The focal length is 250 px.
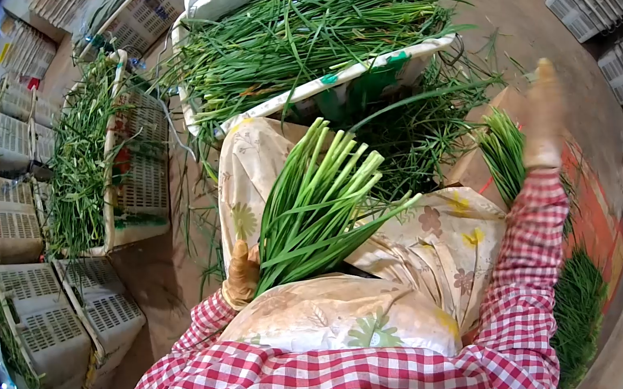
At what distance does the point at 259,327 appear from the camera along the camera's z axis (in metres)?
0.213

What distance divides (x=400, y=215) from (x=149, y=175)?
83.4 centimetres

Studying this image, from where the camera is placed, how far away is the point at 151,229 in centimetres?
74.5

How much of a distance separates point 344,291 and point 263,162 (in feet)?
0.813

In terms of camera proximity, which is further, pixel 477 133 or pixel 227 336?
pixel 477 133

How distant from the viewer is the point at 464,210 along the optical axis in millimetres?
492

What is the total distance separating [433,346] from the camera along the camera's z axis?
0.187m

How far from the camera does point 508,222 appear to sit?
27.7 cm

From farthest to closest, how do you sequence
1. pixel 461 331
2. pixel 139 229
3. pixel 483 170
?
pixel 139 229
pixel 483 170
pixel 461 331

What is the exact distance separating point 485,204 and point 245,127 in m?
0.510

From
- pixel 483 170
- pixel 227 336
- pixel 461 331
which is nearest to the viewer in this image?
pixel 227 336

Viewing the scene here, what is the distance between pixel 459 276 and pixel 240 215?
1.387 ft

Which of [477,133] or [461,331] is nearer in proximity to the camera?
[461,331]

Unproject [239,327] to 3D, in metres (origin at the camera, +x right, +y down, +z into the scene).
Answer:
(-0.078, 0.141, 0.229)

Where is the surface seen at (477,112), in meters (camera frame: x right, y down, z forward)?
(0.521, -0.262, 0.627)

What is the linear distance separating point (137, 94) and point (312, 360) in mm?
934

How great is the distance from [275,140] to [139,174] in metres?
0.590

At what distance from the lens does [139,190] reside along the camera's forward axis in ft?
2.262

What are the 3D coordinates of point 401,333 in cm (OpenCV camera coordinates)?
(8.4, 13.5, 20.1)

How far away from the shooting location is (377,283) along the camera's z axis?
28.7cm

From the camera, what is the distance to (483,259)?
362mm

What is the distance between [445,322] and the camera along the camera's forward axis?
220mm

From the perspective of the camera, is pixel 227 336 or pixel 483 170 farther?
pixel 483 170
